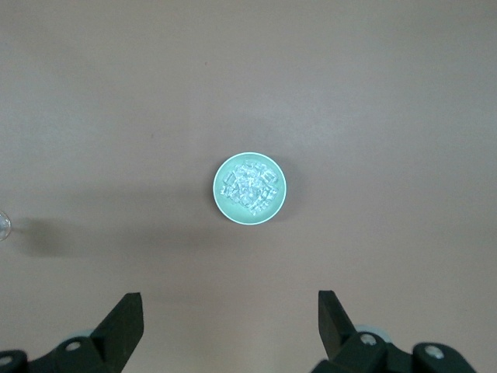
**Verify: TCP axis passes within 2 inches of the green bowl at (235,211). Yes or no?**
Yes

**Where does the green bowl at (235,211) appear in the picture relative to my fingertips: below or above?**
The green bowl at (235,211) appears above the fingertips in the picture.

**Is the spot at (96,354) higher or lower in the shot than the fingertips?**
The spot at (96,354) is lower in the shot.

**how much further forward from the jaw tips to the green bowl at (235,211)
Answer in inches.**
Looks like 16.4 inches.

